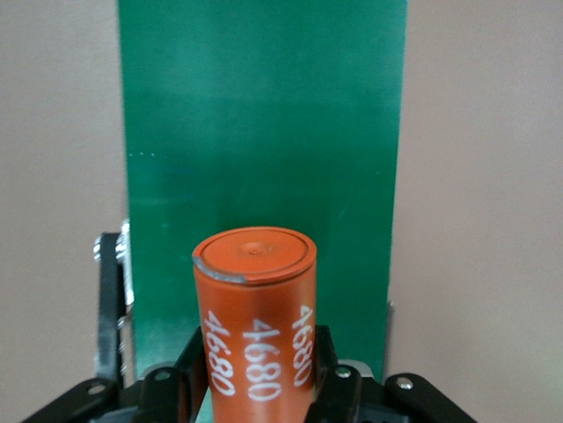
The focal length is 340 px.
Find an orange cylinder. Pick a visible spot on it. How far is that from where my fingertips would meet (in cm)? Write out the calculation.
Where the fingertips would meet: at (262, 344), depth: about 16.4 cm
Orange cylinder: at (255, 273), depth: about 10.9 cm
Ahead = object depth - fingertip depth = 10.9 - 16.4 = -5.5 cm
Right of the fingertips: about 0.1 cm
Down from the fingertips: about -4.4 cm
Straight-line distance = sqrt(ahead^2 + right^2 + down^2) = sqrt((-5.5)^2 + 0.1^2 + (-4.4)^2) = 7.0 cm
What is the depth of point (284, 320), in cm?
11.3
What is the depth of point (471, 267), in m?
0.30
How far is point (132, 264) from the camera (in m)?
0.18
